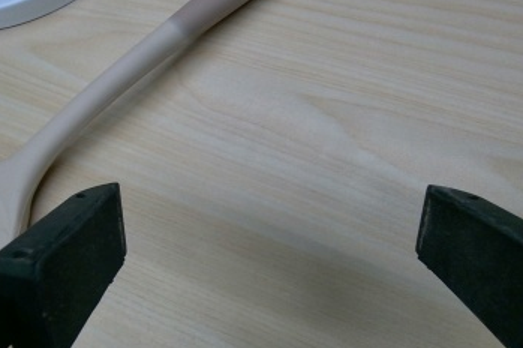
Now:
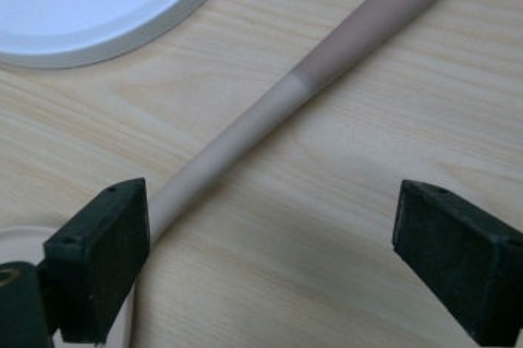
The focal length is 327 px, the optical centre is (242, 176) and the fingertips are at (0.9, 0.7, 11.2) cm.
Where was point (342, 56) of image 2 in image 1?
[216, 6]
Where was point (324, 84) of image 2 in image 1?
[200, 31]
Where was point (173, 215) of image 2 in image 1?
[57, 146]
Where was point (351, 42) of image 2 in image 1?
out of view
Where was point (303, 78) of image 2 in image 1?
[179, 25]
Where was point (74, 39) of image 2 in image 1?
out of view
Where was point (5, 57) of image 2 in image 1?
out of view
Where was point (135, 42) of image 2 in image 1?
[48, 6]
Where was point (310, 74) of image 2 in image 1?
[186, 21]
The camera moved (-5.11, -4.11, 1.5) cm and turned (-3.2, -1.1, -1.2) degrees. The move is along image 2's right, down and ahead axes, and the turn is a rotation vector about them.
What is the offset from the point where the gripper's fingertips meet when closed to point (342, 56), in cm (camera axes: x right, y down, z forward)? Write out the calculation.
Match in image 1: (216, 6)
Lens distortion: small
With the camera's turn undone = (216, 6) rotated by (3.2, 1.1, 1.2) degrees = (225, -18)
Shift in x = 225 - 342 = -117 px
Pixels from centre = 225 - 242 = -17 px
Depth = (focal length * move right - pixels from centre * move ahead) / shift = (327 * (-5.11) - (-17) * 1.5) / (-117) = (-1670.97 - (-25.5)) / (-117) = -1645.47 / (-117) = 14.1 cm
Right of the camera = (x - centre x) * depth / focal length = (342 - 242) * 14.1 / 327 = 4.3 cm
Down from the camera = (y - centre y) * depth / focal length = (56 - 176) * 14.1 / 327 = -5.2 cm
From the fingertips = (right, down, depth) - fingertips = (4.3, -5.2, 14.1) - (0.9, 0.7, 11.2) = (3.4, -5.9, 2.9) cm
Between the fingers? no
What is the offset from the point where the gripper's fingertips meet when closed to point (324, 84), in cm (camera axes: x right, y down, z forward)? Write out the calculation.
Match in image 1: (200, 31)
Lens distortion: small
With the camera's turn undone = (200, 31) rotated by (3.2, 1.1, 1.2) degrees = (209, 8)
Shift in x = 209 - 324 = -115 px
Pixels from centre = 209 - 242 = -33 px
Depth = (focal length * move right - pixels from centre * move ahead) / shift = (327 * (-5.11) - (-33) * 1.5) / (-115) = (-1670.97 - (-49.5)) / (-115) = -1621.47 / (-115) = 14.1 cm
Right of the camera = (x - centre x) * depth / focal length = (324 - 242) * 14.1 / 327 = 3.5 cm
Down from the camera = (y - centre y) * depth / focal length = (84 - 176) * 14.1 / 327 = -4.0 cm
From the fingertips = (right, down, depth) - fingertips = (3.5, -4.0, 14.1) - (0.9, 0.7, 11.2) = (2.6, -4.7, 2.9) cm
Between the fingers? no
